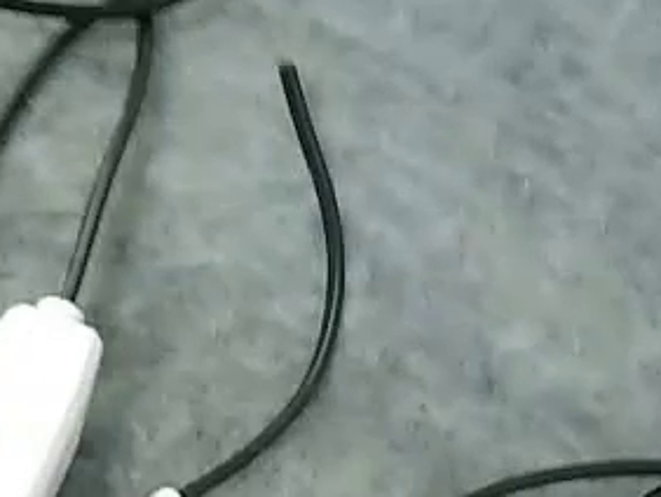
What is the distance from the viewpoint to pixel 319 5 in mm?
297

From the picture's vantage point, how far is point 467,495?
0.232 meters

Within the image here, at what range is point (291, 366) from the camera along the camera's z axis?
0.240 metres

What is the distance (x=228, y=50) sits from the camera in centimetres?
28.1

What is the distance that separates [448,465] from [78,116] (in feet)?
0.392

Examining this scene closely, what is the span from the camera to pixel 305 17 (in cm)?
29.4

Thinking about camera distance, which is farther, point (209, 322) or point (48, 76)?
point (48, 76)

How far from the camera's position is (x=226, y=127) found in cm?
26.8

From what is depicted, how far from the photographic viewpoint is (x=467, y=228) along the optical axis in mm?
272

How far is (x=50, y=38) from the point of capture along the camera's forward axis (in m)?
0.268

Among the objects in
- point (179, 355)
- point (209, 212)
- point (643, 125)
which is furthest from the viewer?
point (643, 125)

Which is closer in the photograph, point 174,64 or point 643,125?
point 174,64

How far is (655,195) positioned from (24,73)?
16.9 cm

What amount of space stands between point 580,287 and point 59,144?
13.3cm

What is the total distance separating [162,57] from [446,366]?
105 mm

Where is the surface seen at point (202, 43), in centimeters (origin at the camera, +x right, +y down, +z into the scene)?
(-3.2, -5.2, 28.0)

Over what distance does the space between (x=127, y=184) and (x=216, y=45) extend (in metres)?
0.050

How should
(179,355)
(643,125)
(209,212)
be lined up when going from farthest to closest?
(643,125) → (209,212) → (179,355)

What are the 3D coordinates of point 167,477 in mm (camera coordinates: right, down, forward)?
(-34, 48, 220)

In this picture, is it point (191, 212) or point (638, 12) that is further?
point (638, 12)

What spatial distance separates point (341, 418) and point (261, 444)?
0.81 inches

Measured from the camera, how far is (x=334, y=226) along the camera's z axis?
0.258 metres

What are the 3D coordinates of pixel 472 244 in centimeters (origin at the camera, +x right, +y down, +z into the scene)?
(3.6, -0.1, 27.0)
